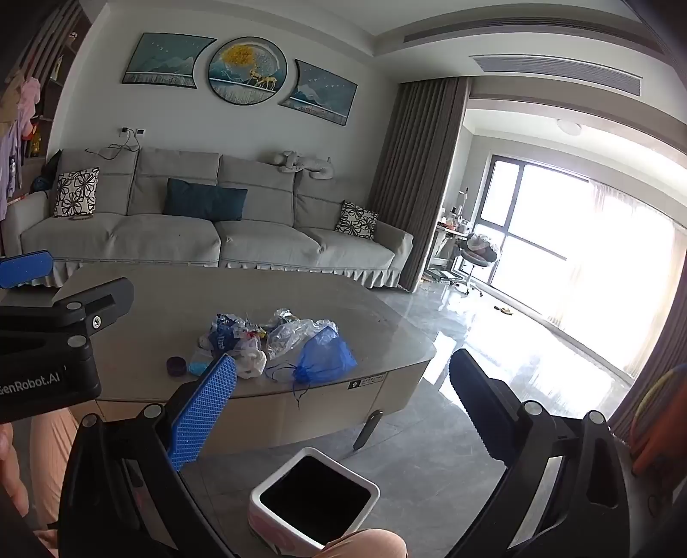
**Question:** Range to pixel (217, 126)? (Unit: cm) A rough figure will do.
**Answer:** 181 cm.

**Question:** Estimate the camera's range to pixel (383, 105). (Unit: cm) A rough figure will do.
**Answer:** 257 cm.

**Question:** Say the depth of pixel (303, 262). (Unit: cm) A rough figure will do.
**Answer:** 183 cm.

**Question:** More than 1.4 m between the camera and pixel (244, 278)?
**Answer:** No.

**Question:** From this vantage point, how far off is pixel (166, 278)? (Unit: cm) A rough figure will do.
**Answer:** 76 cm.

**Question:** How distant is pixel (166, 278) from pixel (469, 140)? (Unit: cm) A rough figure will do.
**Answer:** 458 cm.

